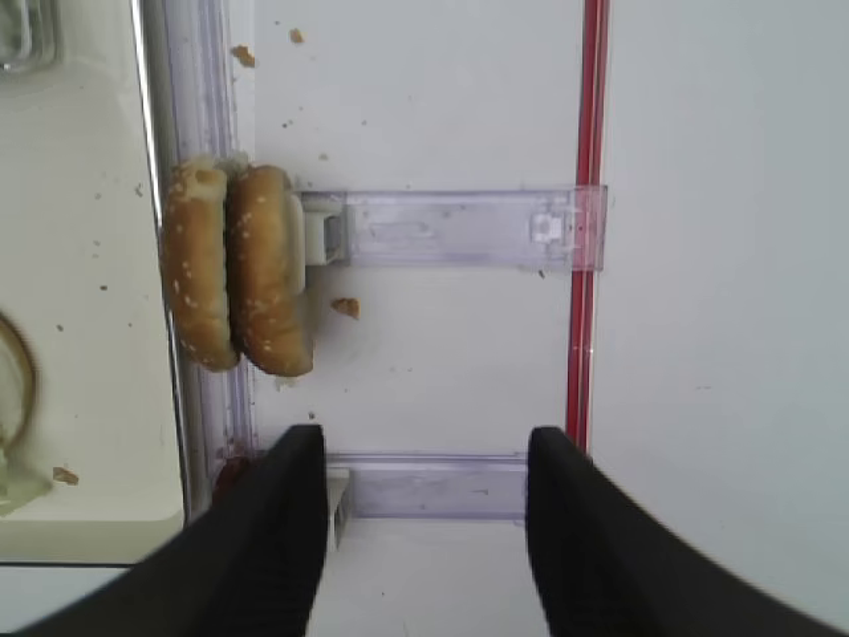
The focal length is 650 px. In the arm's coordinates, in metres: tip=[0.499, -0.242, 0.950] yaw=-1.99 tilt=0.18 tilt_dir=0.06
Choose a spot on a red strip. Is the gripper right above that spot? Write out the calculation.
Red strip: pixel (593, 49)
Where the gripper would land: (457, 281)
Error right in the image ≈ 0.055 m
Error up in the image ≈ 0.100 m
Image right, in the arm's axes = (cos(yaw), sin(yaw)) = (cos(-1.99), sin(-1.99)) = (-0.407, -0.913)
Image up, in the arm's axes = (-sin(yaw), cos(yaw)) = (0.913, -0.407)
Move = error right × image right + error up × image up = 0.055 × (-0.407, -0.913) + 0.100 × (0.913, -0.407) = (0.069, -0.091) m
New position = tip + move = (0.499, -0.242) + (0.069, -0.091) = (0.568, -0.333) m
Length of the move = √(0.069² + (-0.091)²) = 0.114 m
Lined up (within 0.02 m)? 0.114 ≥ 0.02, so no
